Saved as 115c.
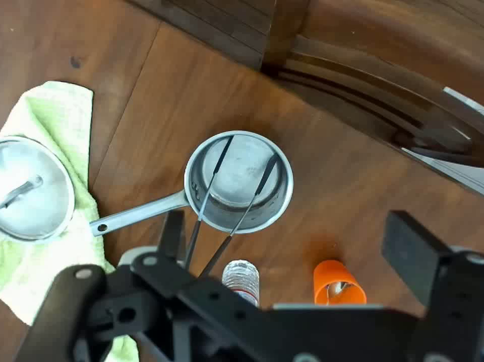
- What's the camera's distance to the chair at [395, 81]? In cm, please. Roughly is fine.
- Around 50 centimeters
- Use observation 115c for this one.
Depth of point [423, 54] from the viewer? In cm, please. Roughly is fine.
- Around 38 centimeters
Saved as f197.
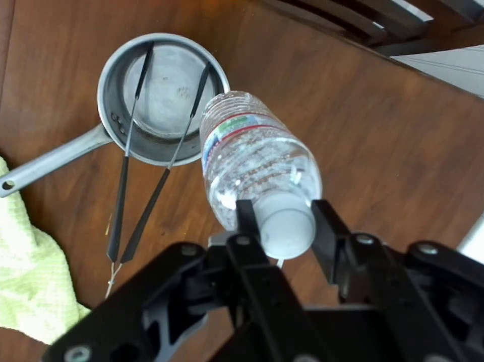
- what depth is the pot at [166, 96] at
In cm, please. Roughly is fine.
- Around 49 centimeters
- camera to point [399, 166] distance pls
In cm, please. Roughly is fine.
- Around 59 centimeters
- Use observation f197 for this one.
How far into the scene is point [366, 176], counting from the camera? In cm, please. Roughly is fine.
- Around 59 centimeters
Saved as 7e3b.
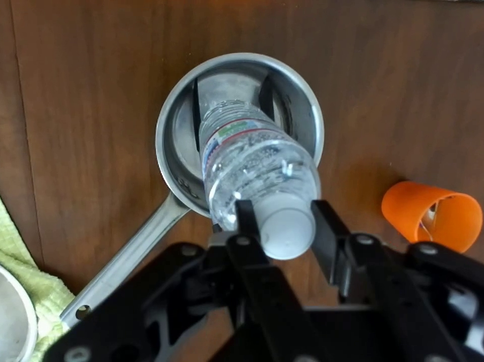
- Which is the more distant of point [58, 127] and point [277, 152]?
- Point [58, 127]
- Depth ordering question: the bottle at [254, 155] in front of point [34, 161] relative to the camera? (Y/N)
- Y
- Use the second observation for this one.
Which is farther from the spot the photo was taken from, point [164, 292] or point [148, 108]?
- Point [148, 108]
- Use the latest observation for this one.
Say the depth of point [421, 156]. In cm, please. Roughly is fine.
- Around 47 centimeters
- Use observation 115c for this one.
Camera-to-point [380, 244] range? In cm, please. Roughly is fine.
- Around 64 centimeters
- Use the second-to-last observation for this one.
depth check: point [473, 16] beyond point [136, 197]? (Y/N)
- N
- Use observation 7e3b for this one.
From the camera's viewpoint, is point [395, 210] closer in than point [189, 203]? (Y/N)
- N
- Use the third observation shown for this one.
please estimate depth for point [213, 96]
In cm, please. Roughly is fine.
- Around 39 centimeters
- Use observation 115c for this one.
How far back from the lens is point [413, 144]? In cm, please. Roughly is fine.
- Around 79 centimeters
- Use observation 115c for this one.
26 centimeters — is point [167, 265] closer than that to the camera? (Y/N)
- Y
